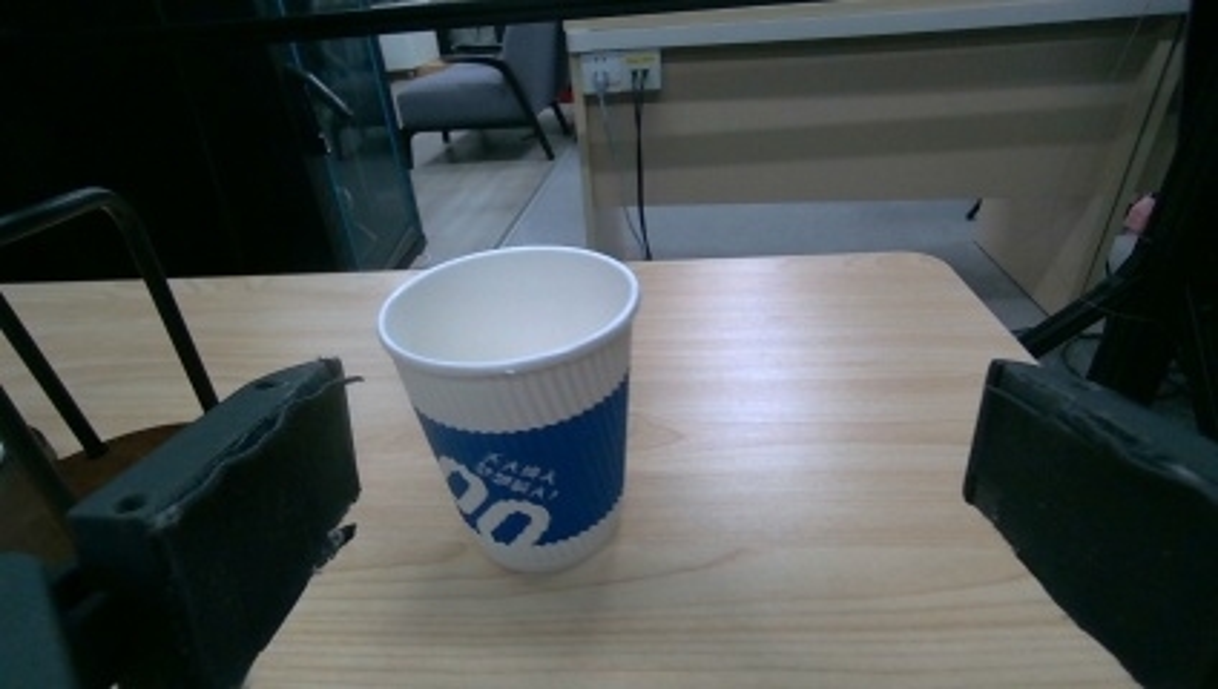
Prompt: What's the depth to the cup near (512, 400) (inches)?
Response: Close to 6.4 in.

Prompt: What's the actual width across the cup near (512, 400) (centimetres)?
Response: Roughly 6.3 cm.

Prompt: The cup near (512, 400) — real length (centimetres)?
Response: It measures roughly 10.9 cm.

